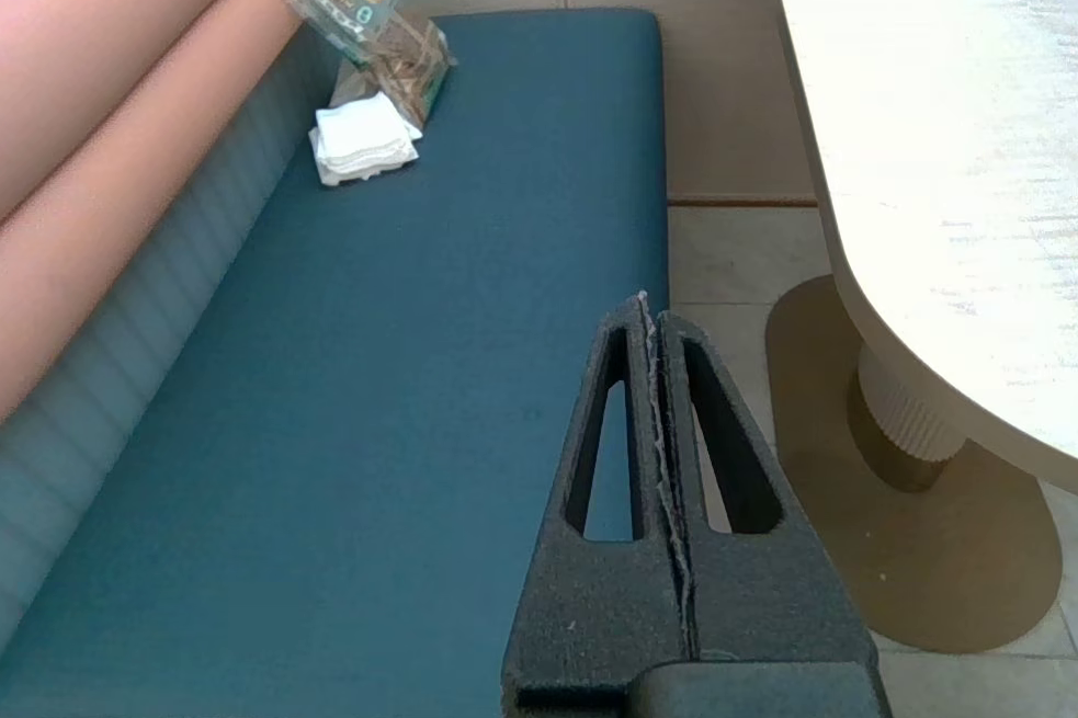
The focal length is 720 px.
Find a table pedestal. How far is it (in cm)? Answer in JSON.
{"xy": [927, 513], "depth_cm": 116.3}
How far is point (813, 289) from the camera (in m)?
1.526
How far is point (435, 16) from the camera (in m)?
1.489
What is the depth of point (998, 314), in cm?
35.2
